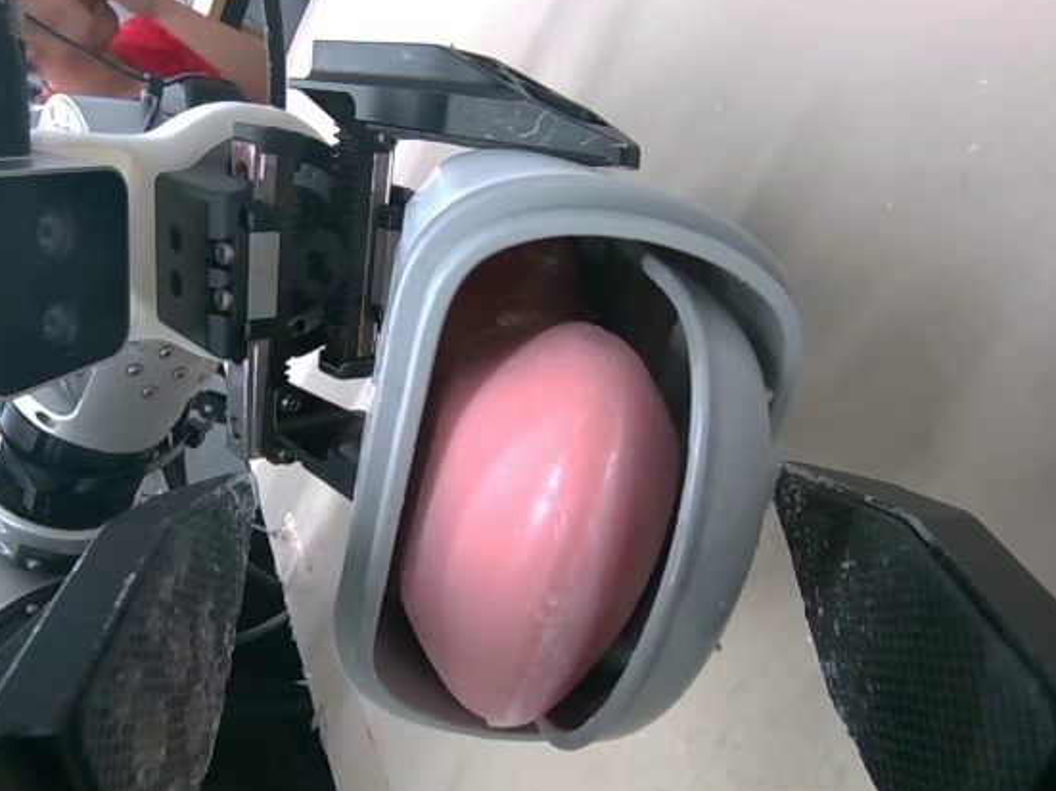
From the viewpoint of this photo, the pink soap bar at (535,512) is 6.6 cm away.
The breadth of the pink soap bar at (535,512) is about 2.4 cm.
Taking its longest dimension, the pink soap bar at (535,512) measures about 4.0 cm.
